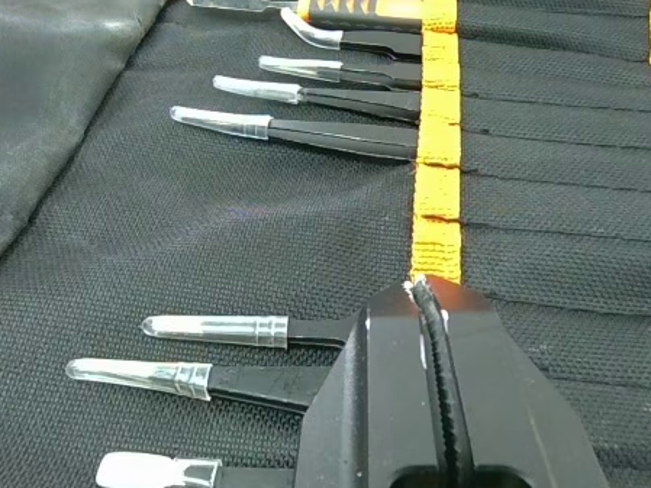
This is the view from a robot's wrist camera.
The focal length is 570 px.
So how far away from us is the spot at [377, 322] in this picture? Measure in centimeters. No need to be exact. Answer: 8
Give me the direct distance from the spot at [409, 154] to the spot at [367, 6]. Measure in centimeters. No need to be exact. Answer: 7
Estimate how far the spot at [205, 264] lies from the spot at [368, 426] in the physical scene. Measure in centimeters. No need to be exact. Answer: 7
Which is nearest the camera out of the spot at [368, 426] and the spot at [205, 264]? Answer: spot at [368, 426]
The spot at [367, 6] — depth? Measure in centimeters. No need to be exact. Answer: 18
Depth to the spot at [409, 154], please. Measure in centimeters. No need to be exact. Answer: 14
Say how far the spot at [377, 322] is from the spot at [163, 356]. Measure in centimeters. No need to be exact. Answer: 5
